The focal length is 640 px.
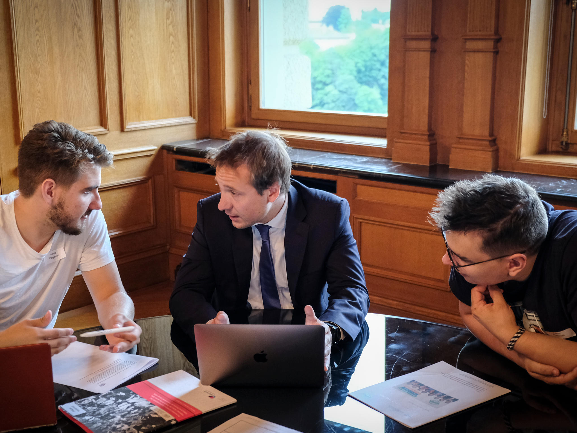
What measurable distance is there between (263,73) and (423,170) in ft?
5.06

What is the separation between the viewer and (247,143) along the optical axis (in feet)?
6.67

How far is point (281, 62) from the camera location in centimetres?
422

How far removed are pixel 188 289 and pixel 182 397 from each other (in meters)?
0.61

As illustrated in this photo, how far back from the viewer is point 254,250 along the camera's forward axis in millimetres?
2100

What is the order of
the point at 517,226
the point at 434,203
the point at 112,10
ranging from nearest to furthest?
the point at 517,226 → the point at 434,203 → the point at 112,10

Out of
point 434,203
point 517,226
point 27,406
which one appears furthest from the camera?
point 434,203

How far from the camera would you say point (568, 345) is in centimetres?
148

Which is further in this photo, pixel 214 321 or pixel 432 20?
pixel 432 20

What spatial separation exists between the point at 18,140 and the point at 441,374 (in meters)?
2.67

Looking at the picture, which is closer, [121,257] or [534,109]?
[534,109]

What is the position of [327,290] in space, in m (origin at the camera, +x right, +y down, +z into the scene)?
(0.13, 0.24, 2.08)

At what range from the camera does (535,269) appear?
158 centimetres

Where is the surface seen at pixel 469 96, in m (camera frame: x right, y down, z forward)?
(0.91, -0.60, 3.25)

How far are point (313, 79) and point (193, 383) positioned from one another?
296 cm

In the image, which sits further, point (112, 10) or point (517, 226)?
point (112, 10)

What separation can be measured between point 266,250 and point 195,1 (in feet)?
8.52

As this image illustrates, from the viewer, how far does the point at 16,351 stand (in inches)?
47.0

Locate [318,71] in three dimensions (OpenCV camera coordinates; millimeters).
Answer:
(188, -910, 4063)

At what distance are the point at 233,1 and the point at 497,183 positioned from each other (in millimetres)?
3079

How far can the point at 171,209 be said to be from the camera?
13.9ft

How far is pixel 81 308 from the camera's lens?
3756 mm

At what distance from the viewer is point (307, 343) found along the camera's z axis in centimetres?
139
